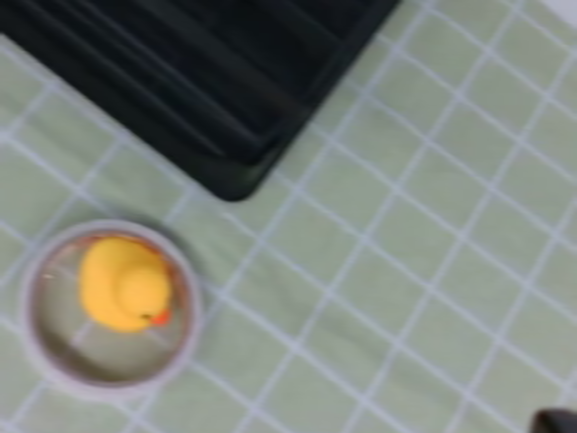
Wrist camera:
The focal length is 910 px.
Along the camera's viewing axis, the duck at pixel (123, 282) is 43.5 centimeters out.
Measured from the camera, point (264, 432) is 47.0 centimeters away.
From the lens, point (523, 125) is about 58.2 centimeters away.
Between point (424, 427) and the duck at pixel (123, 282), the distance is 18.6 centimeters.
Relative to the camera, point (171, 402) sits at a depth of 46.0 centimeters.
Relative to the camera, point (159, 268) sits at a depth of 44.7 centimeters.
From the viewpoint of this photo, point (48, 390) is 44.3 centimeters away.
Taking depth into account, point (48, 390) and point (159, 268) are 8.1 centimeters apart.
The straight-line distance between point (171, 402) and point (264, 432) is 5.1 centimeters.
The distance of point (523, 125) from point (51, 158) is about 29.2 centimeters.
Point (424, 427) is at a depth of 49.9 centimeters.
